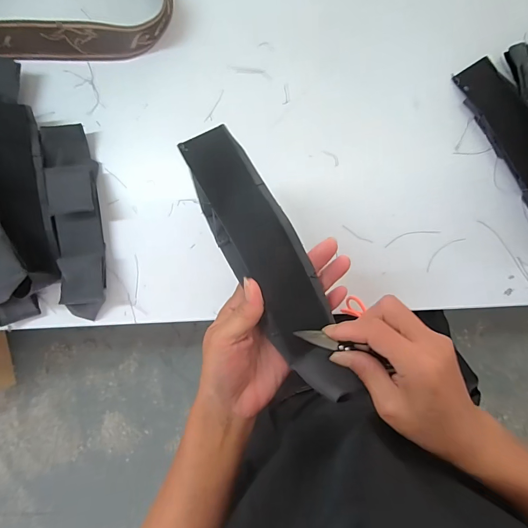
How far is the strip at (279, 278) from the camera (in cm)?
25.4
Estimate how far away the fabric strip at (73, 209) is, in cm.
38.1
